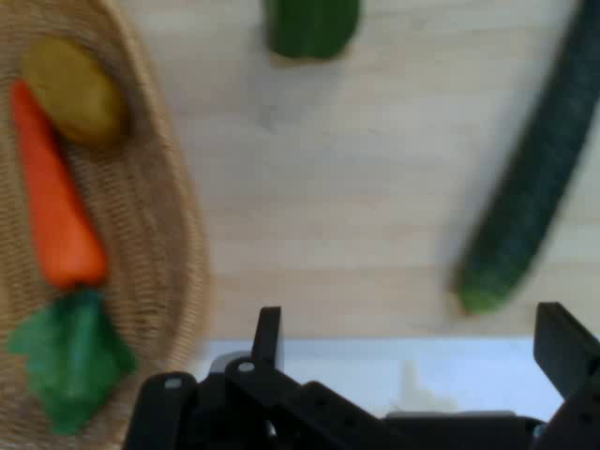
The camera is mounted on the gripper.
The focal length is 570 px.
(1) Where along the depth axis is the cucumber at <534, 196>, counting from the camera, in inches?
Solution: 13.9 inches.
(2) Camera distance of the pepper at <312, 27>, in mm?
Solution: 389 millimetres.
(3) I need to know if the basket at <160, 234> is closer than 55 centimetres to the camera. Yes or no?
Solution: Yes.
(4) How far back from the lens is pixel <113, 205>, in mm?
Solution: 408 millimetres.
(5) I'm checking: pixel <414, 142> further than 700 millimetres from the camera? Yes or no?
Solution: No.
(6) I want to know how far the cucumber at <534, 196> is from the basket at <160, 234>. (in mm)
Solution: 247 millimetres.
